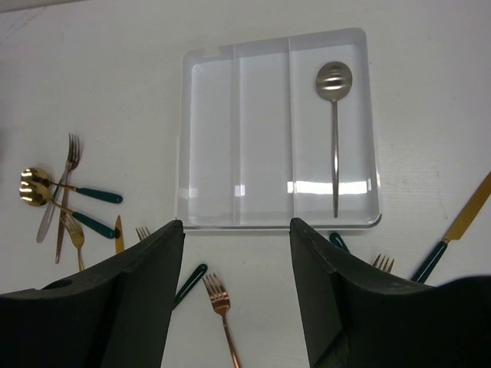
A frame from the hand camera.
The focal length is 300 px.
<question>Edge to edge, how wide is the shallow white plastic tray in cm? Roughly is fine. Say it as you would aloud.</question>
<answer>Twenty-seven centimetres</answer>
<question>Along the viewing direction, how far away is the small gold fork at pixel (219,295) in cm? Roughly is fine. Say it as you would aloud.</question>
<answer>Forty-two centimetres</answer>
